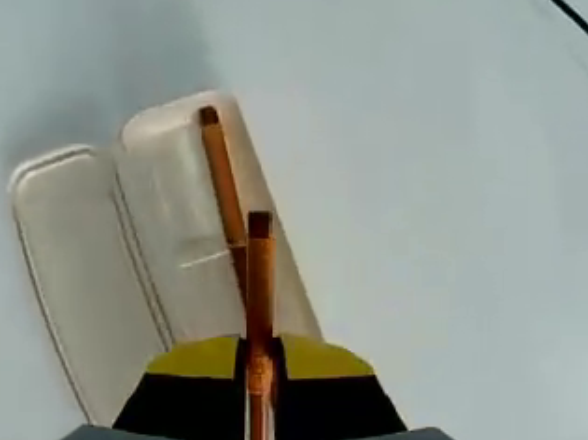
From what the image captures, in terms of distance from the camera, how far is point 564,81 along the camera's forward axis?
0.762 feet

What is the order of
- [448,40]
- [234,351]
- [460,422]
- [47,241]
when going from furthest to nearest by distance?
[448,40] → [460,422] → [47,241] → [234,351]

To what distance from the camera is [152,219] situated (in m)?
0.162

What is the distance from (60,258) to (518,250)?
23.9 centimetres

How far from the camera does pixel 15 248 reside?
0.151 metres

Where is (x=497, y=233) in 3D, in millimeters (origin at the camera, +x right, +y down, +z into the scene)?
(115, 11, 203)

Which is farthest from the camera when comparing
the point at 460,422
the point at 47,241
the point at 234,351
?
the point at 460,422

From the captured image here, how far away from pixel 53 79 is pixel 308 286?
0.160m

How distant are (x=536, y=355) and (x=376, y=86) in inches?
7.51

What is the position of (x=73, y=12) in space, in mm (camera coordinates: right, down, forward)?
(-116, -108, 165)

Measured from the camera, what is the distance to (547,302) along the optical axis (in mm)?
208

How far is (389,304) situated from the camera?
0.186 m

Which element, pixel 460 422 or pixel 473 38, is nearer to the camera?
pixel 460 422

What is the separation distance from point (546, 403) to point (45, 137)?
13.10 inches

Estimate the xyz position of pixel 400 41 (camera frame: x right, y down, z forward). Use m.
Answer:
(0.062, -0.098, 0.202)

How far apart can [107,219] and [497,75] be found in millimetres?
236

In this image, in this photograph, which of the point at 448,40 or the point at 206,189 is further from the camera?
the point at 448,40

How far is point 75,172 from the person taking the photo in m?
0.158

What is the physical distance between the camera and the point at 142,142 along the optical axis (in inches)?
6.45

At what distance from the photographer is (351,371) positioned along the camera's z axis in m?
0.094

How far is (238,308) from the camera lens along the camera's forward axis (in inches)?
6.46

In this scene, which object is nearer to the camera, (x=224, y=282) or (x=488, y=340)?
(x=224, y=282)

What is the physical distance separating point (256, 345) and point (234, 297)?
5.6 centimetres
